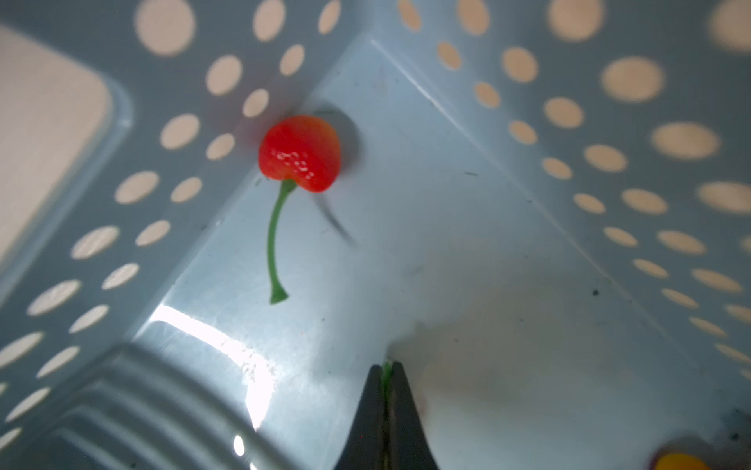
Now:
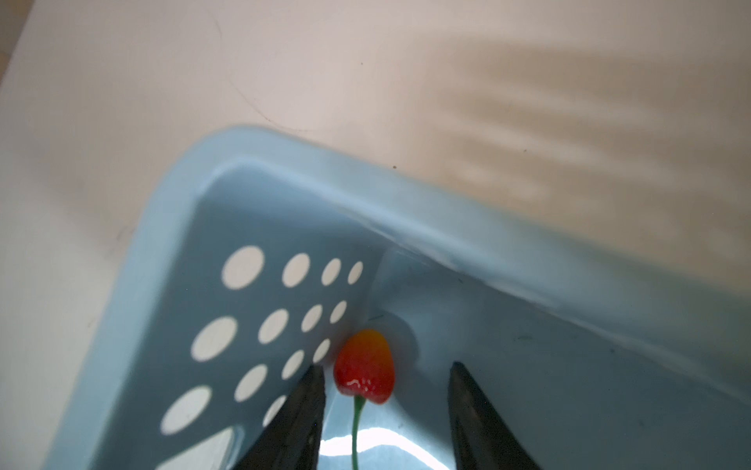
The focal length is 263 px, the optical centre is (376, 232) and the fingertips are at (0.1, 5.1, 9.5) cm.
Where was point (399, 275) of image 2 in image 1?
[366, 73]
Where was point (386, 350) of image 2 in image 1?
[335, 139]
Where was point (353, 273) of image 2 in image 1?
[326, 16]
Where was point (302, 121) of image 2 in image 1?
out of view
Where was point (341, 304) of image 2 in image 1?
[297, 50]
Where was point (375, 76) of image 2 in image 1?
out of view
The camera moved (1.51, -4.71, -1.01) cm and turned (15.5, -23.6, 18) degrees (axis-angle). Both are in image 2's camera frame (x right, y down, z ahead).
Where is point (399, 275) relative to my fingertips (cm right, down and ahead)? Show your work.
Match in image 1: (366, 73)
Lens distortion: small, but non-square pixels can throw off triangulation
Depth by eye: about 11.3 cm
Right of the camera = (x - centre x) * depth / focal length = (399 - 376) * 11.3 / 263 = 1.0 cm
Down from the camera = (y - centre y) * depth / focal length = (275 - 232) * 11.3 / 263 = 1.8 cm
From the fingertips = (right, down, depth) - fingertips = (1.0, 1.8, 11.3) - (0.1, 5.1, 9.5) = (0.9, -3.3, 1.8) cm
If I closed now, would that point be between the fingertips? no
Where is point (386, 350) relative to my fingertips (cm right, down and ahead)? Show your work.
Match in image 1: (335, 139)
Lens distortion: small, but non-square pixels can throw off triangulation
Depth by eye: about 10.4 cm
Right of the camera: about 0.4 cm
Down from the camera: about 4.3 cm
From the fingertips = (right, down, depth) - fingertips = (0.4, 4.3, 10.4) - (0.1, 5.1, 9.5) = (0.3, -0.8, 0.9) cm
If I closed now, would that point be between the fingertips? maybe
